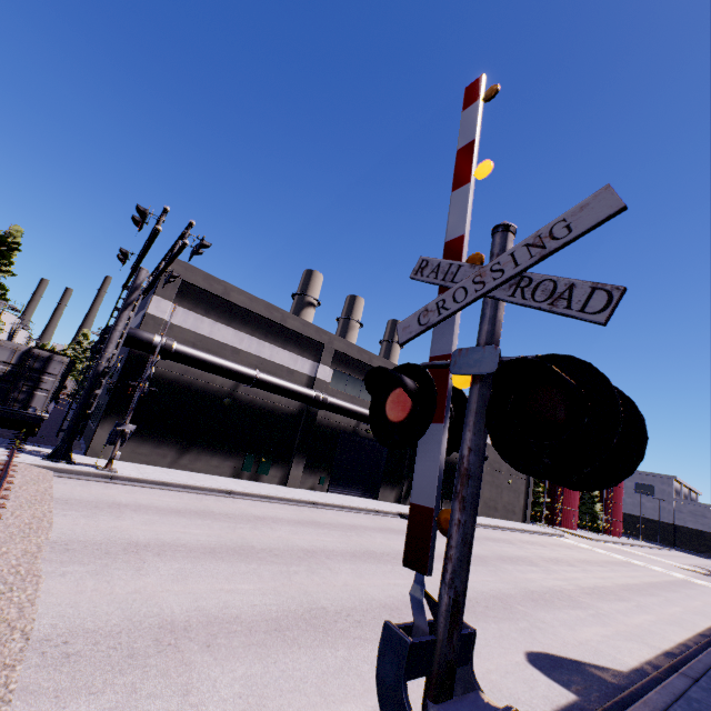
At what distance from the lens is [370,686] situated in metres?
5.39

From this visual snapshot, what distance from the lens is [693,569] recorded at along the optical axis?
3938 centimetres

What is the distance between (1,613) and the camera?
16.0 feet

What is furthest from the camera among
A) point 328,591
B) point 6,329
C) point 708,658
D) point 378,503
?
point 6,329

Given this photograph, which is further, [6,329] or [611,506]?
[611,506]

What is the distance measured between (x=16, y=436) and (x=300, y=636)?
19.5m

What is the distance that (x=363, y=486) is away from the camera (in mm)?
27672

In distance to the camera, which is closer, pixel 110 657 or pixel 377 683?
pixel 377 683

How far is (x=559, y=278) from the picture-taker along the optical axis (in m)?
2.49

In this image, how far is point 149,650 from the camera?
4.98 m

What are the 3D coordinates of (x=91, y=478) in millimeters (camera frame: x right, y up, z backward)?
(-10135, -4716, -13656)

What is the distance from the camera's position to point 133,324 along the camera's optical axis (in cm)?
2395

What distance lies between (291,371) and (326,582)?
16088mm

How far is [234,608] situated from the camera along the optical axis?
6.70 m

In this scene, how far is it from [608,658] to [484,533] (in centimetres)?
1874

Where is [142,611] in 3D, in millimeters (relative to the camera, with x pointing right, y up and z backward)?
(-3511, -4226, -5867)

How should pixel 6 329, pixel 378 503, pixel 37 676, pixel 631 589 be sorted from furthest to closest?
pixel 6 329, pixel 378 503, pixel 631 589, pixel 37 676

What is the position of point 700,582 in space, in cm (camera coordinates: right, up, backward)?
(2774, -1827, -2859)

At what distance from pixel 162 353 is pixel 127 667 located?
15.5m

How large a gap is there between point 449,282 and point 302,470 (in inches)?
890

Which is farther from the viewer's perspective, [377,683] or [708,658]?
[708,658]

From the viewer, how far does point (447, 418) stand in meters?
2.95

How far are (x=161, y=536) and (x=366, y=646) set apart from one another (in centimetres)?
621
